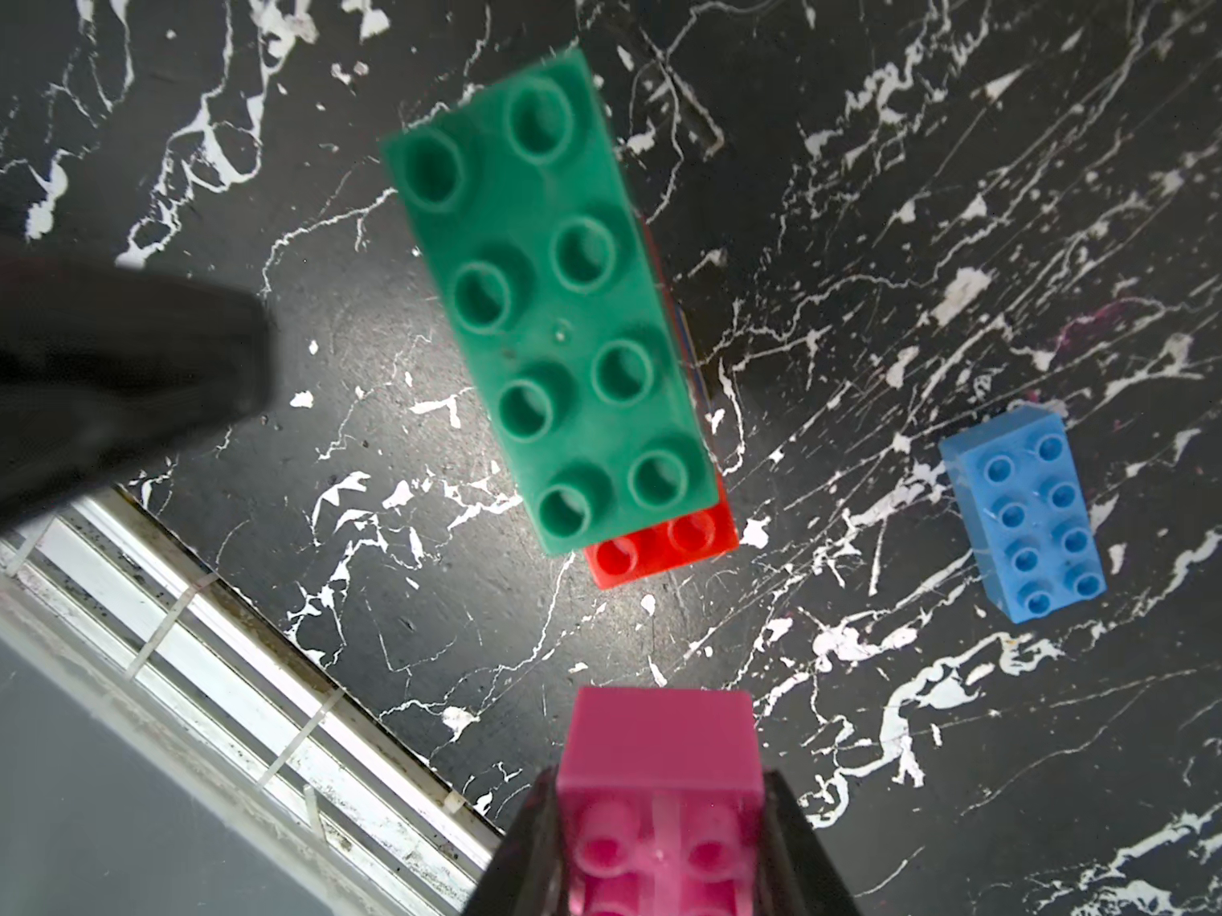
Query: To swap the green brick near column 508, row 178 and the light blue brick near column 1006, row 460, which way should someone at the camera slide the green brick near column 508, row 178, left or right?
Result: right
Query: If a horizontal line sweeps down the photo from its top edge, which would it touch first, the green brick near column 508, row 178 or the light blue brick near column 1006, row 460?
Result: the green brick
Query: After a horizontal flip of the image, would the green brick near column 508, row 178 sit on the right side of the light blue brick near column 1006, row 460?
Result: yes
